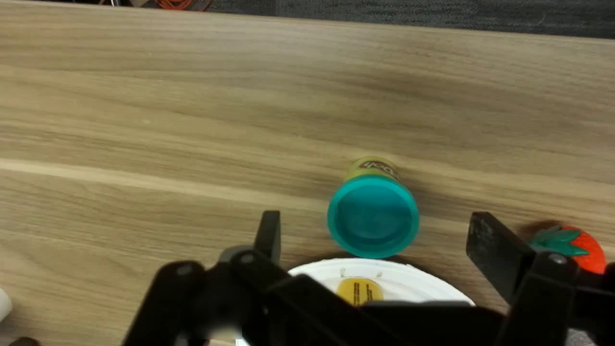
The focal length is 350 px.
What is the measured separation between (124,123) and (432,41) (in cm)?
21.9

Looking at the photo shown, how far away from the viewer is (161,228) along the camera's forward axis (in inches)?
11.52

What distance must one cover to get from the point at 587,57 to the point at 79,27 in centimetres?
31.4

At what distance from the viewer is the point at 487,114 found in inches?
8.50

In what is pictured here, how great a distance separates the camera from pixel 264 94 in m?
0.23

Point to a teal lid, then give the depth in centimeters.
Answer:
[373,216], 20.1 centimeters

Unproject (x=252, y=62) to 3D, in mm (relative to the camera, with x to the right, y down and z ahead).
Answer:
(-37, -73, 228)

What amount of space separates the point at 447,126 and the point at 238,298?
0.17 metres

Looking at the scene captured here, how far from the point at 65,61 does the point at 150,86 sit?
2.52 inches

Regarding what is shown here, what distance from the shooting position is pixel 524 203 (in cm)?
23.3

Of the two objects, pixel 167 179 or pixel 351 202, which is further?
pixel 167 179

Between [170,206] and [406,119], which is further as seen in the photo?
[170,206]

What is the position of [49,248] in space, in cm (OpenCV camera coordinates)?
(-23.8, 6.7, 32.3)

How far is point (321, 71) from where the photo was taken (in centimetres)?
22.3

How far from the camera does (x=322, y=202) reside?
25.8cm

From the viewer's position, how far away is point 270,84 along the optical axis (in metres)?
0.23

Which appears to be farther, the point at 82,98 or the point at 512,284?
the point at 82,98

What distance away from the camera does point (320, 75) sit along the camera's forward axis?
0.735ft
